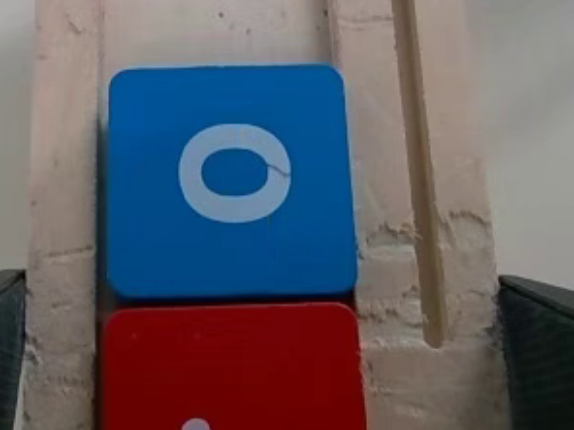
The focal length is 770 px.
required jaw opening for the blue block near <229, 181> (mm) = 31
distance the blue block near <229, 181> to the red block near <233, 403> (mm) = 28
